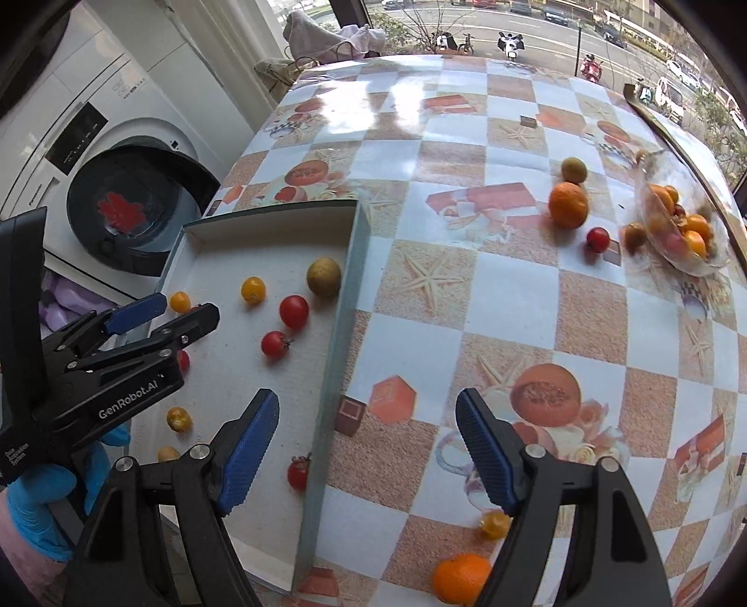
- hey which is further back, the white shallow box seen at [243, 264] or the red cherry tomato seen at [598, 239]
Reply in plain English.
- Measured from the camera, the farther of the white shallow box seen at [243, 264] and the red cherry tomato seen at [598, 239] is the white shallow box.
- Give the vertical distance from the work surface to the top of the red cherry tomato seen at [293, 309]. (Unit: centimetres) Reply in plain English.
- The top of the red cherry tomato seen at [293, 309] is 2.3 centimetres above the work surface.
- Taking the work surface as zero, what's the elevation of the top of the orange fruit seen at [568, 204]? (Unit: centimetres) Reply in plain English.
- Measured up from the work surface, the highest point of the orange fruit seen at [568, 204] is at 3.2 centimetres.
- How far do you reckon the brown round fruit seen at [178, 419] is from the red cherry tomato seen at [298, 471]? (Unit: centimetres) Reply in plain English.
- A straight line from the brown round fruit seen at [178, 419] to the red cherry tomato seen at [298, 471] would be 12.2 centimetres long.
